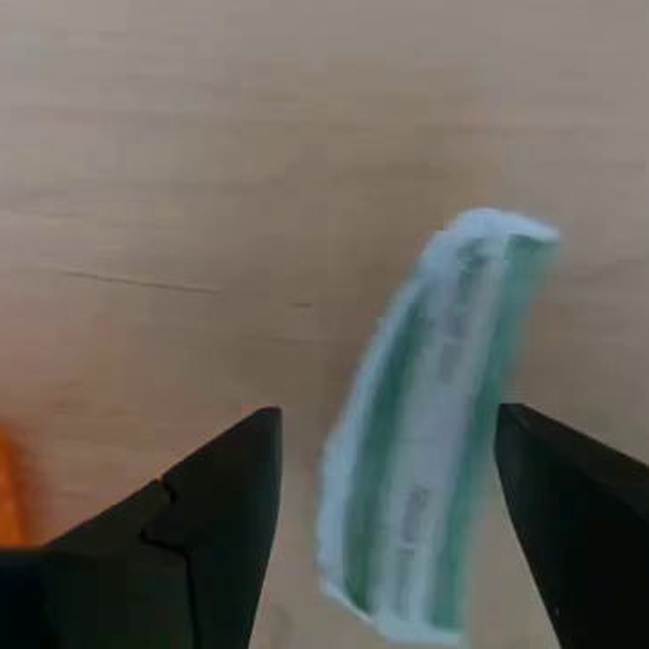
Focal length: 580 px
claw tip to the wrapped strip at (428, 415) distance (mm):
10
